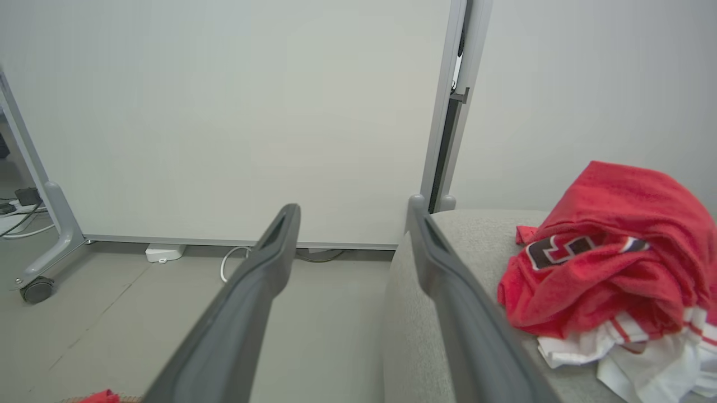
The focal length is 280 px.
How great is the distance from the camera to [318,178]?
2.245 ft

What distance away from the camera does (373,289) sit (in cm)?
74.1

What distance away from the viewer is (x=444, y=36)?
53.8 centimetres

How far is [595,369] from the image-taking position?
19.1cm

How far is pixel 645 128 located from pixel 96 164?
1.340 meters

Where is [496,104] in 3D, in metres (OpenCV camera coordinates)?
(0.311, -0.211, 0.601)

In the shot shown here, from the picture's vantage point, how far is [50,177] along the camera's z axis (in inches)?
26.65

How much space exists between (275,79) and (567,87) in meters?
0.630

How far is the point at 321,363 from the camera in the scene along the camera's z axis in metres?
0.557

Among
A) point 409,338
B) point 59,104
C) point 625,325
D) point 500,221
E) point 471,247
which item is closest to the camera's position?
point 625,325

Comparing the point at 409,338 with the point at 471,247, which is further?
the point at 471,247

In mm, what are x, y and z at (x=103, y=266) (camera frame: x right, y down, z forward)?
(-724, 192, 761)

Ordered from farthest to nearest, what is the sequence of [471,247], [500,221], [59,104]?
[59,104] → [500,221] → [471,247]

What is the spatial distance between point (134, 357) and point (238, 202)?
390mm

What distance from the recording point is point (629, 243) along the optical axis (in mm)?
165

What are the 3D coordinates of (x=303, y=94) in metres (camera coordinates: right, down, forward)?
(-0.113, -0.227, 0.589)

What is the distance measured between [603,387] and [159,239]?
943mm

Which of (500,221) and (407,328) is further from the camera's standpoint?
(500,221)

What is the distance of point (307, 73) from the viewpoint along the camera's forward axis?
56.9 centimetres

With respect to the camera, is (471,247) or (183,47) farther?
(183,47)

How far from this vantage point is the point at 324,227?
0.755m

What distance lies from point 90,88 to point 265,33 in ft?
1.363

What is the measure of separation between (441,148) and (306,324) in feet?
1.730
